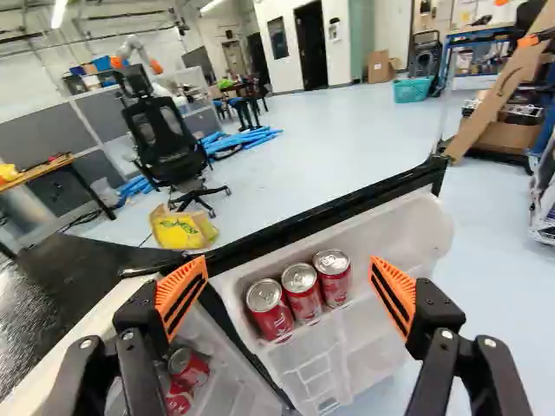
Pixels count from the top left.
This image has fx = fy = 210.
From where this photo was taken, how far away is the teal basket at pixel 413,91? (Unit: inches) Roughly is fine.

It's 133 in away.

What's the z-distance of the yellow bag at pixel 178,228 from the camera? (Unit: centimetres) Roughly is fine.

Maybe 146 cm.

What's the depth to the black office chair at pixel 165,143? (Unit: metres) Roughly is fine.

Depth: 1.56 m.

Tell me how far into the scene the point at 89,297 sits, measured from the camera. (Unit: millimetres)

I'd say 258 mm.

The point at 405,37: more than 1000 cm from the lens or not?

No

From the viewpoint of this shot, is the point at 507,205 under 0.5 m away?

No

